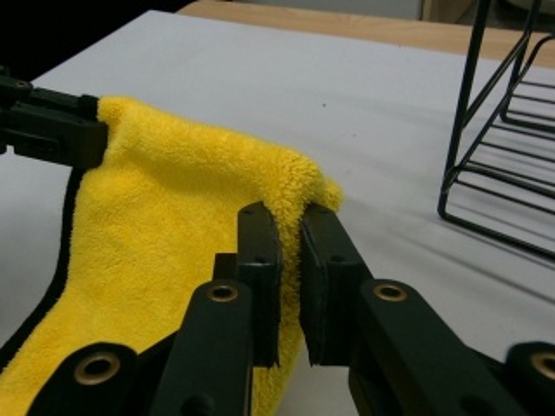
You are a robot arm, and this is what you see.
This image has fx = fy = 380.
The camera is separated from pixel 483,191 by 245 millimeters.
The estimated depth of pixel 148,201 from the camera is 161 millimeters.
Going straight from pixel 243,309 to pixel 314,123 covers 270 millimeters.
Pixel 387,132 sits 296 millimeters from the camera.
